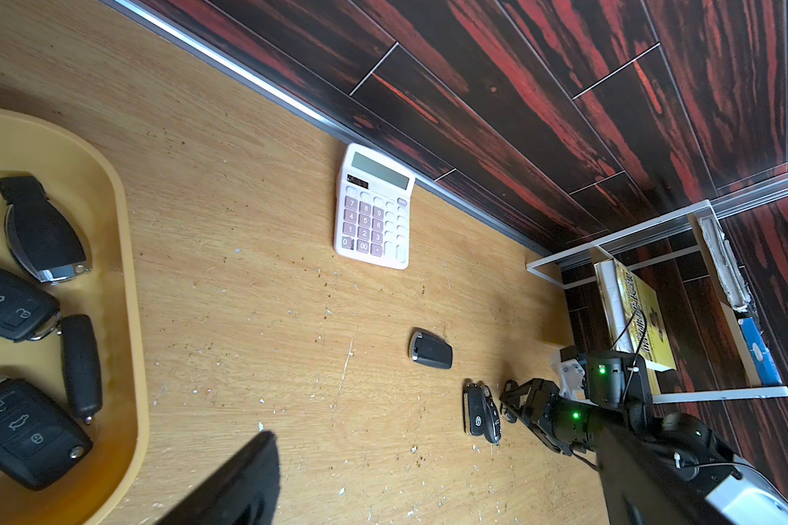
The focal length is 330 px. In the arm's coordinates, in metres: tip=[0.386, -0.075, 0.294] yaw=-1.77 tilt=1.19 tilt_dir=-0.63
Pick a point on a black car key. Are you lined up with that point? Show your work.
Black car key: pixel (49, 448)
Going straight down, the gripper lands at: (179, 459)
Offset right in the picture: about -0.077 m
Offset up in the picture: about 0.006 m
Picture right, in the arm's axes = (cos(yaw), sin(yaw)) = (cos(-1.77), sin(-1.77)) = (-0.198, -0.980)
Picture up, in the arm's axes = (-sin(yaw), cos(yaw)) = (0.980, -0.198)
Move = offset right * picture right + offset up * picture up = -0.077 * (-0.198, -0.980) + 0.006 * (0.980, -0.198) = (0.021, 0.074) m
Goal = tip + move = (0.386, -0.075) + (0.021, 0.074) = (0.407, -0.001) m
Distance to move = sqrt(0.021^2 + 0.074^2) = 0.077 m
Lined up (within 0.02 m)? 0.077 >= 0.02, so no
